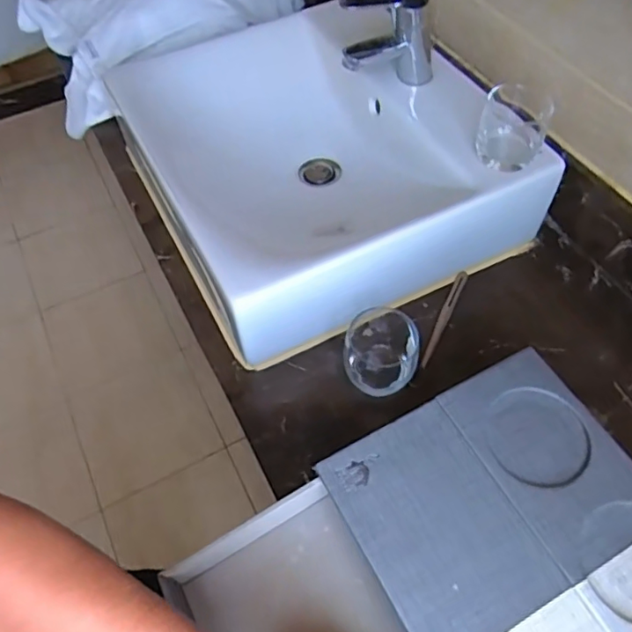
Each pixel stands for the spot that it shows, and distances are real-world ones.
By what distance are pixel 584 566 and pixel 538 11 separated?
2.125 ft

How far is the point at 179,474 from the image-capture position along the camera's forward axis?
1.268 meters

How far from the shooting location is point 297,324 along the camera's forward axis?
2.087ft

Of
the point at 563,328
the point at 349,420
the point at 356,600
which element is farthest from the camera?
the point at 563,328

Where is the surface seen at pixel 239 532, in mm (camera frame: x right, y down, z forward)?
(-60, 171, 449)

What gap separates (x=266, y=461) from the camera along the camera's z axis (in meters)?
0.587

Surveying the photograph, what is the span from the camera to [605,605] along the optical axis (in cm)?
40.0

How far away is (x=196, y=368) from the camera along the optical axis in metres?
1.361

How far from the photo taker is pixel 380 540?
43.1cm

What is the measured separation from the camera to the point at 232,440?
129.2cm

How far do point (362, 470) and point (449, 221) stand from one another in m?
0.311

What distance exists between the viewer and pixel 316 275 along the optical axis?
583mm

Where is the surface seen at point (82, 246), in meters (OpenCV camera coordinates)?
(-0.656, -0.194, 1.581)

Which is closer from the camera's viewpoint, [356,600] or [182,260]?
[356,600]

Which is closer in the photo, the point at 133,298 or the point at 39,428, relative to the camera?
the point at 39,428

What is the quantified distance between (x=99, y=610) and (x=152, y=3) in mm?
883

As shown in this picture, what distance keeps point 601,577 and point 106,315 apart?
1376 mm

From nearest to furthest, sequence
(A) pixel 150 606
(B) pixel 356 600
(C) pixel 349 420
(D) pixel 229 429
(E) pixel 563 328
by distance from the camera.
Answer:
(A) pixel 150 606
(B) pixel 356 600
(C) pixel 349 420
(E) pixel 563 328
(D) pixel 229 429

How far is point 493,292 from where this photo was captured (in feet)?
2.359

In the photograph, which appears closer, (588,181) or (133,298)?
(588,181)

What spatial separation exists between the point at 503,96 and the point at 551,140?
0.130m

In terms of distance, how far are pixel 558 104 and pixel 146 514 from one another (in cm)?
112.1

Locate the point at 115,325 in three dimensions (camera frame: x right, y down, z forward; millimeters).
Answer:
(-542, 25, 1527)
